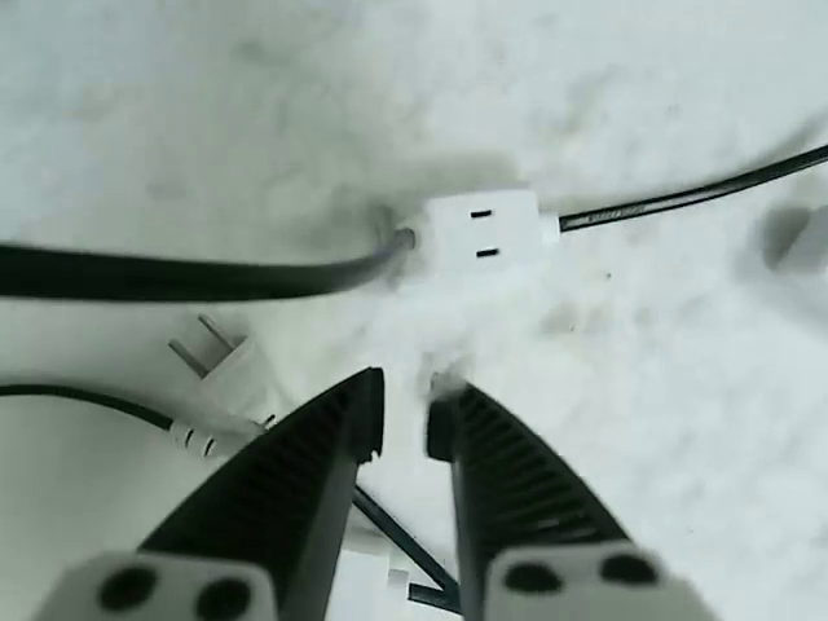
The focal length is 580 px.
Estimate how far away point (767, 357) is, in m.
0.203
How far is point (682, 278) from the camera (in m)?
0.200
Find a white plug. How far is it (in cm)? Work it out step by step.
Location: (481, 232)
Edge pixels: (417, 240), (558, 224)
Apparent size = sqrt((558 - 417)^2 + (240 - 224)^2) = 142 px
Real size: about 4.8 cm
Distance = focal length * real size / apparent size = 580 * 4.8 / 142 = 19.6 cm
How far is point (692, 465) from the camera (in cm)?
20.2
